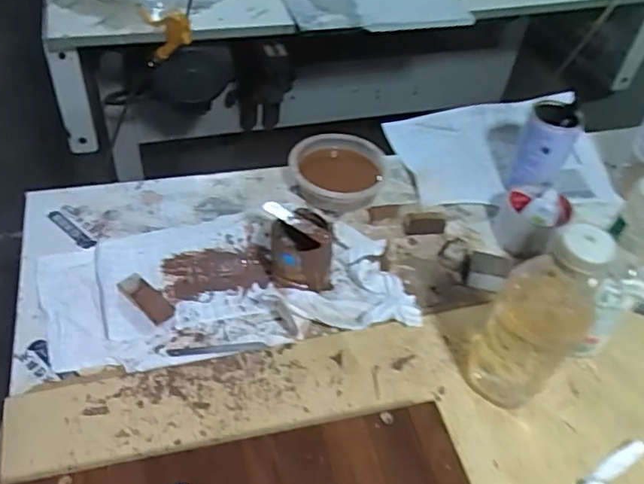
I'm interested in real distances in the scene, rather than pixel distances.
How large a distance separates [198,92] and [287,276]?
2.133ft

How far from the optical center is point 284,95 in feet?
5.238

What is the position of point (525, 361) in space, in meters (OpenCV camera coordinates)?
(0.170, 0.100, 0.498)

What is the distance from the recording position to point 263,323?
2.018 feet

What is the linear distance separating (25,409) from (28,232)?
24.2cm

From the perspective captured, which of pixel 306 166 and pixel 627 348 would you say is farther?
pixel 306 166

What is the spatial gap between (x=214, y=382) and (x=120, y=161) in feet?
3.973

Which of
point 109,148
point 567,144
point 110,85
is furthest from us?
point 109,148

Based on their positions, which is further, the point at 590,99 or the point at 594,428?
the point at 590,99

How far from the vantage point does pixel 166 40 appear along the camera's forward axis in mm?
992

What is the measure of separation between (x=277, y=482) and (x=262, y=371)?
131 mm

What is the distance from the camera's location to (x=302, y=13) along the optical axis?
1.047 meters

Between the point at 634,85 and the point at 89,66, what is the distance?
138.5 cm

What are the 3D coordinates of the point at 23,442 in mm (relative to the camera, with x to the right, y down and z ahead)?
(-253, 170, 491)

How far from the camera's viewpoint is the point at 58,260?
647 mm

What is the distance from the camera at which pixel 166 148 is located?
162.0 centimetres

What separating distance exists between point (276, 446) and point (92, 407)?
6.99 inches

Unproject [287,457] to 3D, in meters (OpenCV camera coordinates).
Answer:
(-0.027, 0.169, 0.462)

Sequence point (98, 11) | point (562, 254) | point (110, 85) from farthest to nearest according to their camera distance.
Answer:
point (110, 85) > point (98, 11) > point (562, 254)

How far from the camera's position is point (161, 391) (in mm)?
539

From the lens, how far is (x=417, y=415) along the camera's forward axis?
0.499 m

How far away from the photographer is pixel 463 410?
56.1 centimetres
